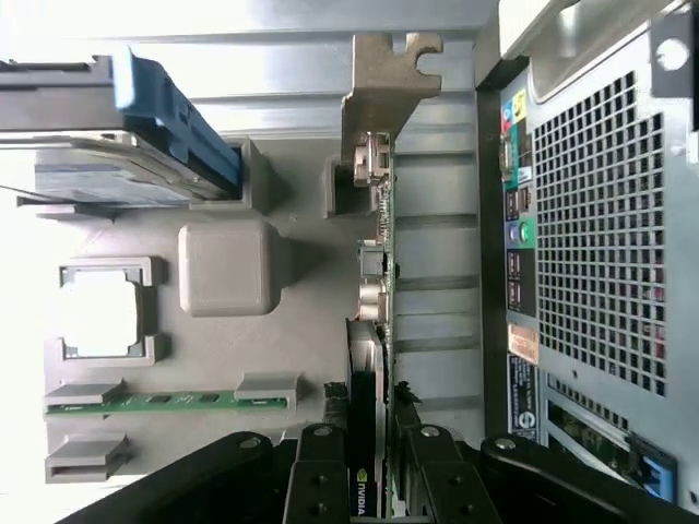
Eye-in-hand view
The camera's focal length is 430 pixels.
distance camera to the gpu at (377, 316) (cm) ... 14.8
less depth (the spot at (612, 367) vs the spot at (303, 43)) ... spot at (612, 367)
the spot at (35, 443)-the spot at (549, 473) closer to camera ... spot at (549, 473)
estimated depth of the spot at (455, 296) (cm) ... 27.9
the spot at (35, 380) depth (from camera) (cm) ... 27.3
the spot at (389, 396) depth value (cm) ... 13.1
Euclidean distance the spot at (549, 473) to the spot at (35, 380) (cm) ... 30.7
